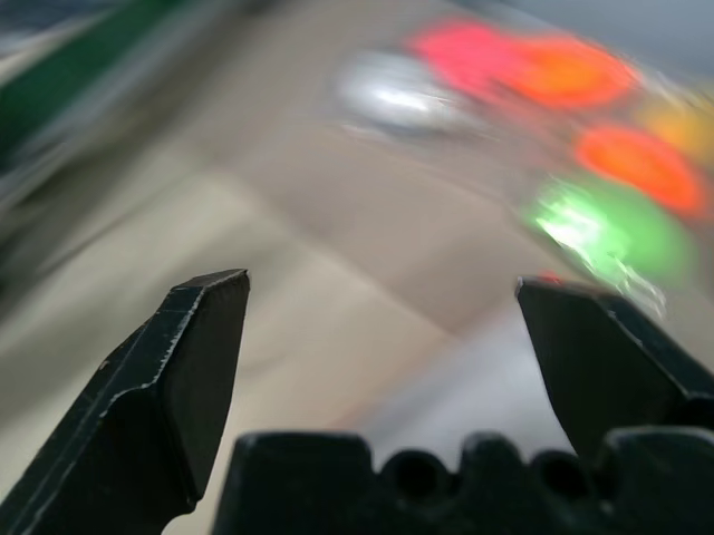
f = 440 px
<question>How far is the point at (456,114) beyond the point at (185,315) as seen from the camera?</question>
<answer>approx. 31.4 centimetres</answer>
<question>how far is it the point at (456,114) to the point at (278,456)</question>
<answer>approx. 38.2 centimetres</answer>
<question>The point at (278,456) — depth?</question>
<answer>approx. 4.8 centimetres</answer>
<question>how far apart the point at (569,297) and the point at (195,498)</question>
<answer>approx. 7.3 centimetres</answer>
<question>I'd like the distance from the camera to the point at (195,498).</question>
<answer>approx. 6.9 centimetres</answer>
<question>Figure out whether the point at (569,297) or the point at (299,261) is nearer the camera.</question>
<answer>the point at (569,297)</answer>
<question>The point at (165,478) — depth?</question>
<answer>approx. 6.4 centimetres</answer>
